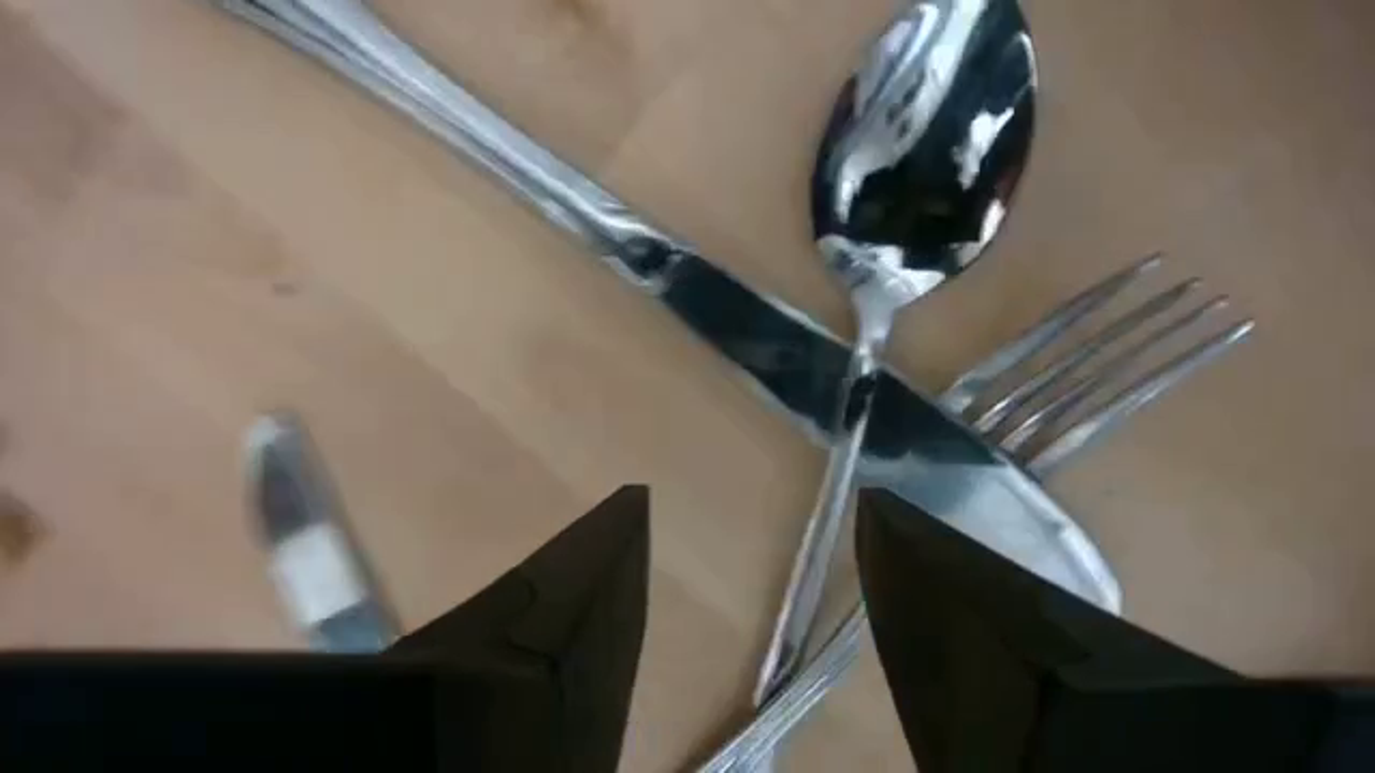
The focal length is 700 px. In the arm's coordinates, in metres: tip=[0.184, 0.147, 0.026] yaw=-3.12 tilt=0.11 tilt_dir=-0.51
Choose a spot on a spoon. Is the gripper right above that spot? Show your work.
Spoon: pixel (929, 132)
Going straight down, the gripper lands at: (760, 430)
Error right in the image ≈ 0.027 m
Error up in the image ≈ 0.057 m
Image right, in the arm's axes = (cos(yaw), sin(yaw)) = (cos(-3.12), sin(-3.12)) = (-1.000, -0.022)
Image up, in the arm's axes = (-sin(yaw), cos(yaw)) = (0.022, -1.000)
Move = error right × image right + error up × image up = 0.027 × (-1.000, -0.022) + 0.057 × (0.022, -1.000) = (-0.026, -0.058) m
Goal = tip + move = (0.184, 0.147) + (-0.026, -0.058) = (0.158, 0.089) m
Length of the move = √((-0.026)² + (-0.058)²) = 0.064 m
Lined up (within 0.02 m)? 0.064 ≥ 0.02, so no
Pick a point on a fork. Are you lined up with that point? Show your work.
Fork: pixel (1043, 417)
Going straight down, the gripper lands at: (760, 430)
Error right in the image ≈ 0.055 m
Error up in the image ≈ 0.005 m
Image right, in the arm's axes = (cos(yaw), sin(yaw)) = (cos(-3.12), sin(-3.12)) = (-1.000, -0.022)
Image up, in the arm's axes = (-sin(yaw), cos(yaw)) = (0.022, -1.000)
Move = error right × image right + error up × image up = 0.055 × (-1.000, -0.022) + 0.005 × (0.022, -1.000) = (-0.055, -0.006) m
Goal = tip + move = (0.184, 0.147) + (-0.055, -0.006) = (0.129, 0.141) m
Length of the move = √((-0.055)² + (-0.006)²) = 0.055 m
Lined up (within 0.02 m)? 0.055 ≥ 0.02, so no
